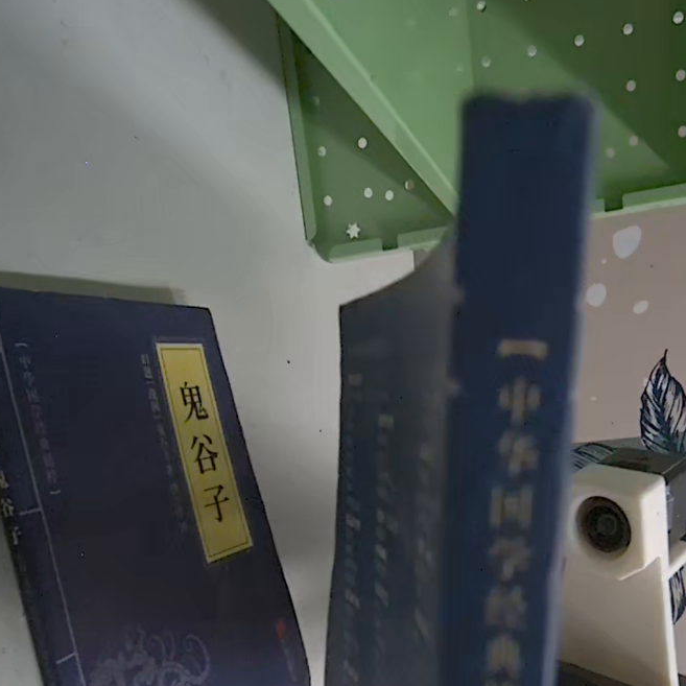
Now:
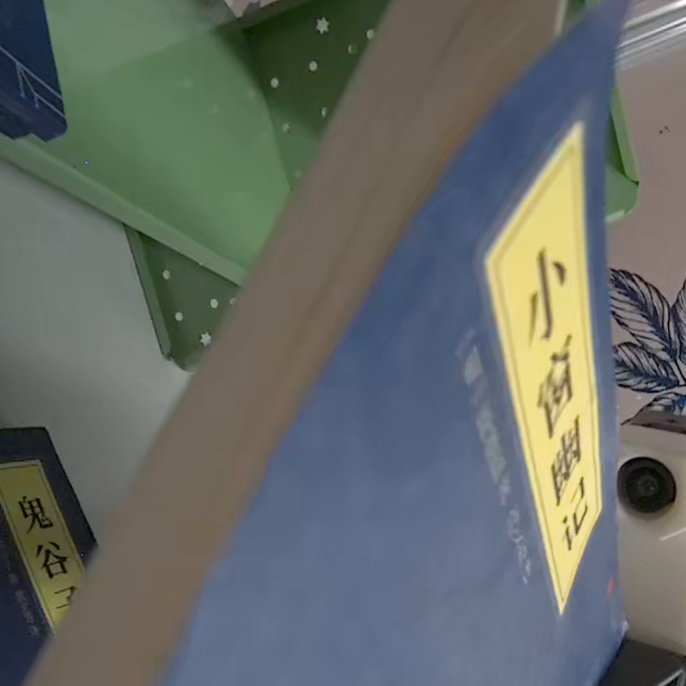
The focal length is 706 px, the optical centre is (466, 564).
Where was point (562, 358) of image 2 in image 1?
moved
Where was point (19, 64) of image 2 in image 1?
out of view
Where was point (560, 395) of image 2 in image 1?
moved
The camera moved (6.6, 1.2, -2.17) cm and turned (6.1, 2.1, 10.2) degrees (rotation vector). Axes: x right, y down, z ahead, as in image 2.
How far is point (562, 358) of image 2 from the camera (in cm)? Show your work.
In image 1: it moved, so can't triangulate
Estimated depth ≈ 9.4 cm
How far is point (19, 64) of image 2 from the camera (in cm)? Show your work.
In image 1: out of view, so can't triangulate
Estimated depth ≈ 19.7 cm
